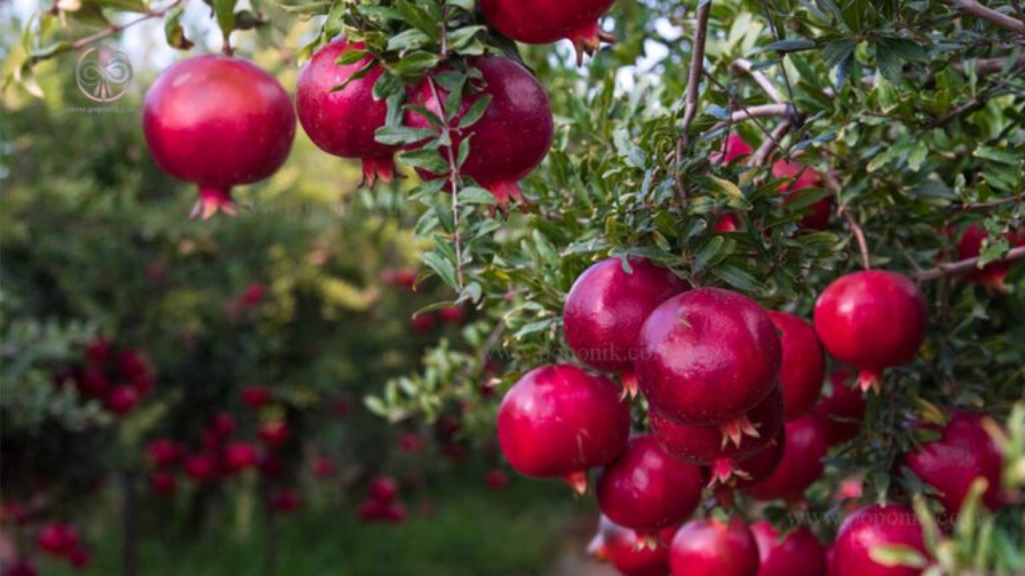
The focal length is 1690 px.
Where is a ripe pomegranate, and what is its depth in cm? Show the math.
Position in the image: (218, 126)
Edge pixels: (160, 75), (271, 174)
Apparent size = sqrt((271 - 160)**2 + (174 - 75)**2) = 149 px
Physical size ~ 9.2 cm
Depth = focal length * physical size / apparent size = 1690 * 9.2 / 149 = 104.3 cm
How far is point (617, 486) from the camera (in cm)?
110.8
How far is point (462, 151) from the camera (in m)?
0.960
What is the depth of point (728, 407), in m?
0.967
